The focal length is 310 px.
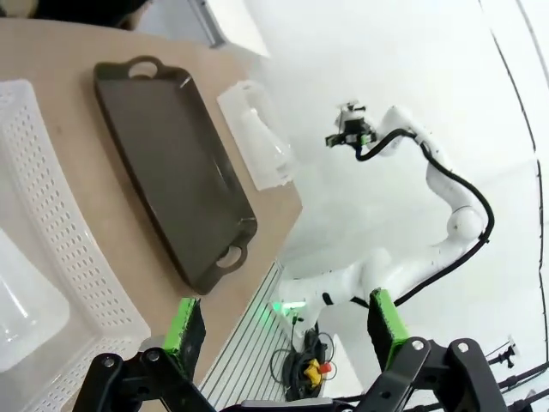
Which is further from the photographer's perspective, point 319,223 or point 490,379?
point 319,223

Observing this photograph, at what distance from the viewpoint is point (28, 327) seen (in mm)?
163

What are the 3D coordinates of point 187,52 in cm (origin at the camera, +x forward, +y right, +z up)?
(68.4, -21.3, 38.9)

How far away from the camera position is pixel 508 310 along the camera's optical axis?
183.9cm

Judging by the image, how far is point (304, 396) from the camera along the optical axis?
0.946 meters

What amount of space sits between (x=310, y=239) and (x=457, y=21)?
5.191 feet

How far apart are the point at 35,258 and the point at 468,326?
258.3cm

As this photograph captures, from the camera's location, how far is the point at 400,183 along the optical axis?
167.8cm

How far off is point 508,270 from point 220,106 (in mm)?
2224

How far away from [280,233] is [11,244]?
0.717 metres

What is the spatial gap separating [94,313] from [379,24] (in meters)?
1.655

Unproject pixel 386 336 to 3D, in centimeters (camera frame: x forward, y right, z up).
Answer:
(10.9, 4.4, -5.0)

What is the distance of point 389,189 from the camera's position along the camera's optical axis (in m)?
1.706

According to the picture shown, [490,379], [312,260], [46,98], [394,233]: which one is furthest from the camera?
[312,260]

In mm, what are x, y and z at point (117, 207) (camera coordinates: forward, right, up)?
(384, -211, 3)

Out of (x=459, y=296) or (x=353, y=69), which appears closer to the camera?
(x=353, y=69)

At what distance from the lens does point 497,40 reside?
4.072 feet

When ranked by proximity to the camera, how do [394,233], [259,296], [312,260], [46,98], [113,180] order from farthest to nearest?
[312,260]
[394,233]
[259,296]
[113,180]
[46,98]

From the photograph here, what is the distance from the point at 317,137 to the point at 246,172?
3.144 feet

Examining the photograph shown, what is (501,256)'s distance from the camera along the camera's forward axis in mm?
1743

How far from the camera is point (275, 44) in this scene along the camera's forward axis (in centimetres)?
145.6

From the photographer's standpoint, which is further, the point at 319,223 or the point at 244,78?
the point at 319,223

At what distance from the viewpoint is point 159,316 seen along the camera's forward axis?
389 mm
